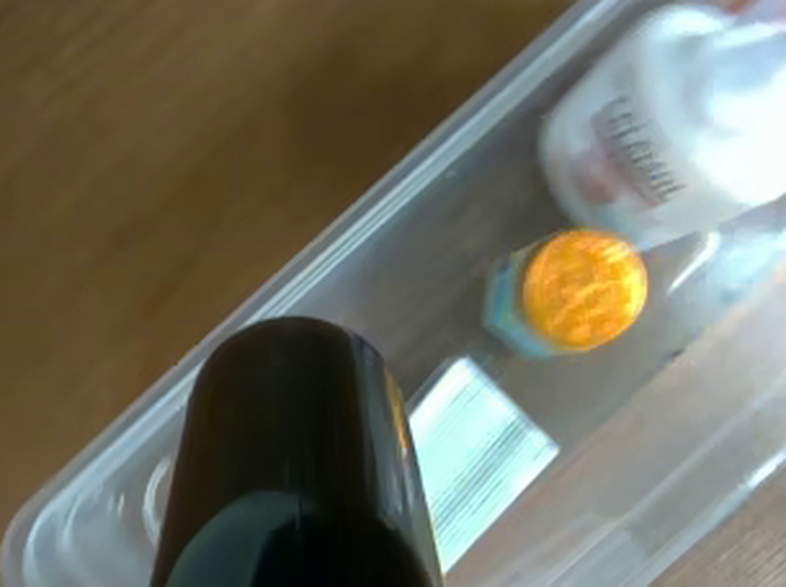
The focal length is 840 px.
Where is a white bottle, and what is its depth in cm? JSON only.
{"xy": [676, 137], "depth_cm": 23.0}
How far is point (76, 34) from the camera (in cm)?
32.3
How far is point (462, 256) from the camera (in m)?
0.330
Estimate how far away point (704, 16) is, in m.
0.227
